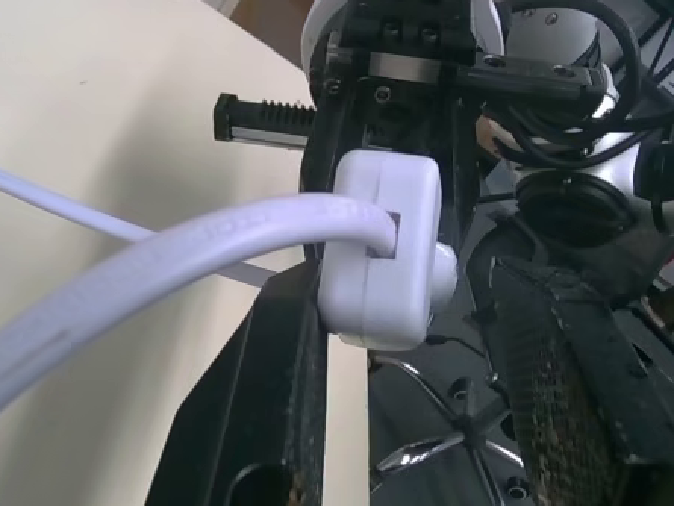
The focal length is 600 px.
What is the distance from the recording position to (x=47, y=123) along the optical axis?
30.4cm

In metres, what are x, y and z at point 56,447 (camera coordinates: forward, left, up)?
(0.201, 0.091, -0.064)

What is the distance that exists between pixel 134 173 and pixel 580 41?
0.765ft

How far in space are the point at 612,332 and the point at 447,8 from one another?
0.115 m

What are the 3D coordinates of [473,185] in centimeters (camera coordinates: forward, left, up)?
(15.9, -3.7, 1.8)

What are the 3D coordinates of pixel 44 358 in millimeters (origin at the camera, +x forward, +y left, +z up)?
(68, 32, -12)

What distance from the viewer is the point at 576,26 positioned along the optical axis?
0.257 meters

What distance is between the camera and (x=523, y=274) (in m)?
0.095

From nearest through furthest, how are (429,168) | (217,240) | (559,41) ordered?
1. (217,240)
2. (429,168)
3. (559,41)

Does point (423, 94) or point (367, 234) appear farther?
point (423, 94)

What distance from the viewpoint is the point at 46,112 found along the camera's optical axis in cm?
30.8

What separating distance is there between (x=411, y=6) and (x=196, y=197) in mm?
208

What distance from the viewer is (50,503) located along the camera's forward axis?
0.188 metres

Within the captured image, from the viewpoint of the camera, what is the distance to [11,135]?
282 millimetres

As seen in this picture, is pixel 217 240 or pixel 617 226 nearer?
pixel 217 240

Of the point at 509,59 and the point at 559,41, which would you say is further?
the point at 559,41

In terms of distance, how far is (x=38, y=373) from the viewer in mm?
68

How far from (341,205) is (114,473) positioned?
0.561 ft

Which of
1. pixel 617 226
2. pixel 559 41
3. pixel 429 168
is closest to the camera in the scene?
pixel 429 168

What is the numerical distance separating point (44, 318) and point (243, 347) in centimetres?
2.4

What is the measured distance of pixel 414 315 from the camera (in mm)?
81

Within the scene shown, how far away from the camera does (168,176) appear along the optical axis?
336mm

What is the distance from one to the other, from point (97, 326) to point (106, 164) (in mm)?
268
